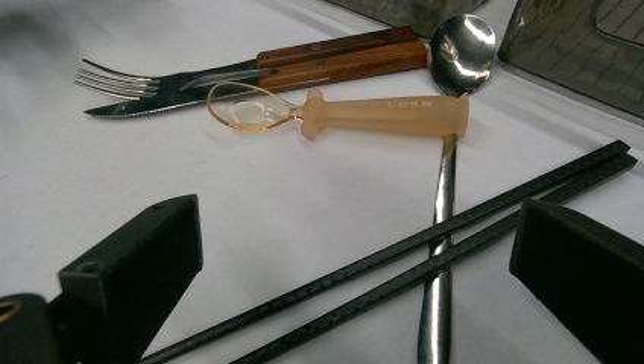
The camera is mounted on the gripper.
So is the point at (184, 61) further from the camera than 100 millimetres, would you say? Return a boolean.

true

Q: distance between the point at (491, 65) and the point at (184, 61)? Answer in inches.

My estimate is 7.5 inches.

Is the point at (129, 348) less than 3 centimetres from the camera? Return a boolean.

false

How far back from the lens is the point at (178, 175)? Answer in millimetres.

Depth: 163 millimetres.

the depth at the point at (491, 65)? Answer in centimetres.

Close to 17.3 centimetres.

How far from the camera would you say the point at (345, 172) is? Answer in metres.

Somewhere near 0.153 metres.

